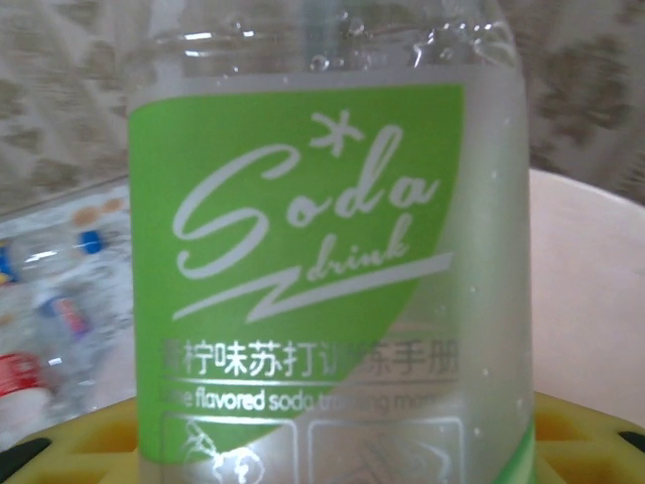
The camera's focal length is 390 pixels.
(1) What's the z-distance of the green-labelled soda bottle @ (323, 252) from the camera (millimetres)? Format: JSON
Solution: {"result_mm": 53}
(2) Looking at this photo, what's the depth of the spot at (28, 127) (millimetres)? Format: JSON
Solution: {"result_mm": 520}
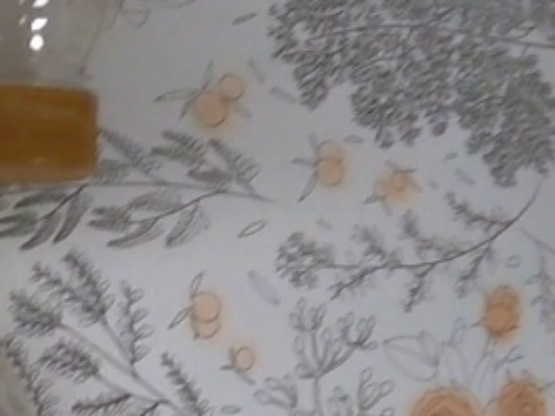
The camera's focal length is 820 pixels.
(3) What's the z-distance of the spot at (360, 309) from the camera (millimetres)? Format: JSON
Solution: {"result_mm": 277}
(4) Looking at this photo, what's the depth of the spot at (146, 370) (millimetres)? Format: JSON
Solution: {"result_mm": 227}
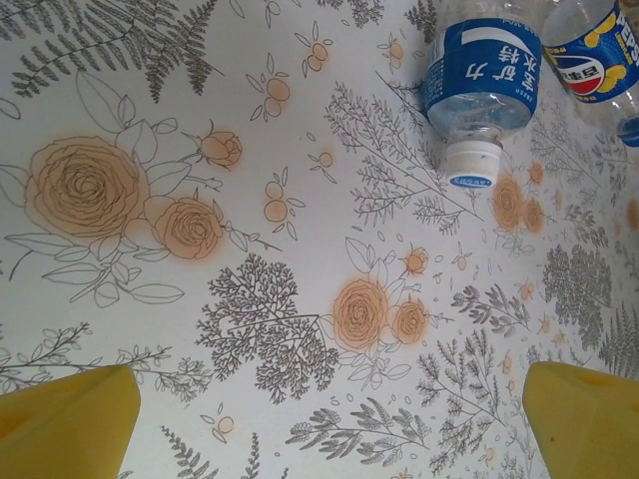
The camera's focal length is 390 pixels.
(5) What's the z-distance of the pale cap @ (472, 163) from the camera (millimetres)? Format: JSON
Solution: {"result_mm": 222}
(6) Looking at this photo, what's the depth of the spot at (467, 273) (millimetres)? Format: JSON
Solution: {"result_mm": 281}
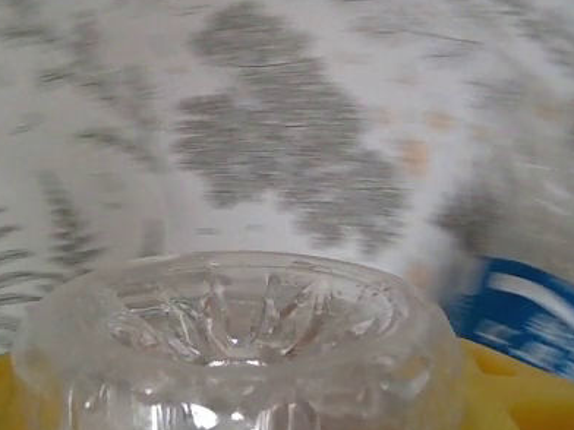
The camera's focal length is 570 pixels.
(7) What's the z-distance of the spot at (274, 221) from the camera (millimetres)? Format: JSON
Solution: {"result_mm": 240}
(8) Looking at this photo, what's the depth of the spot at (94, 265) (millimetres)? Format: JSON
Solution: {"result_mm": 197}
